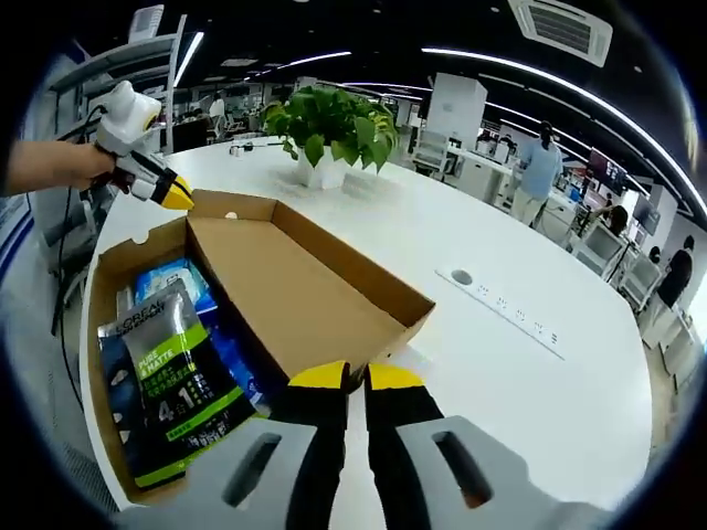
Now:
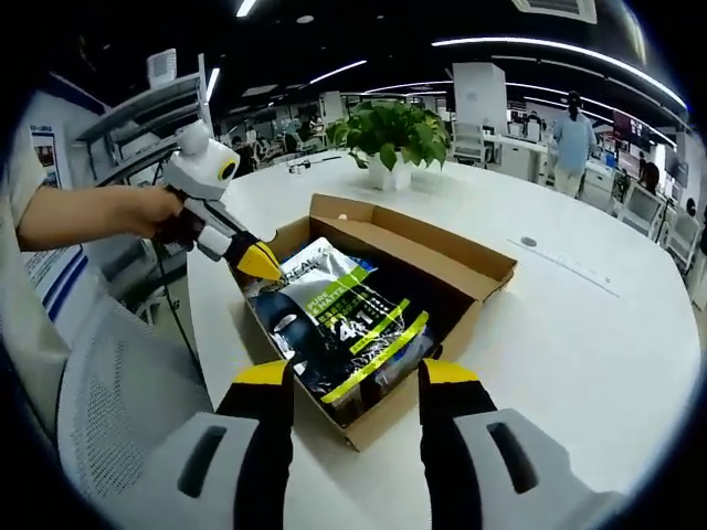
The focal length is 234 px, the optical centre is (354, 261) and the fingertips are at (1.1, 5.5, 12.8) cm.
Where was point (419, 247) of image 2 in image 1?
[314, 263]
